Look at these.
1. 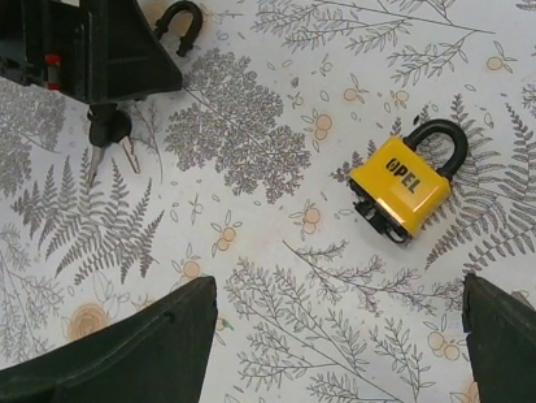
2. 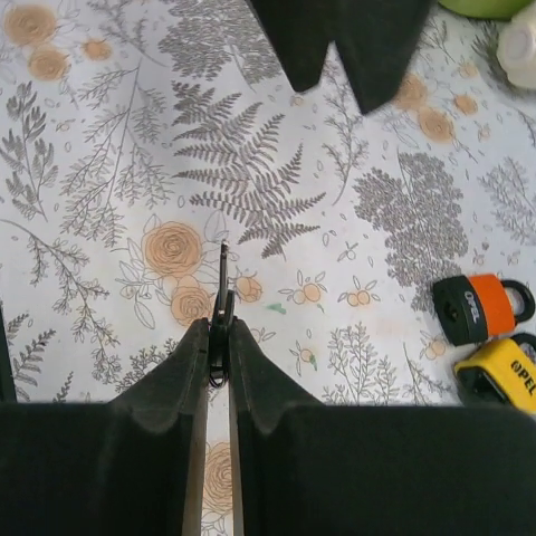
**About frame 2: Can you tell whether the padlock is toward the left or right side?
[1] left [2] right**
2

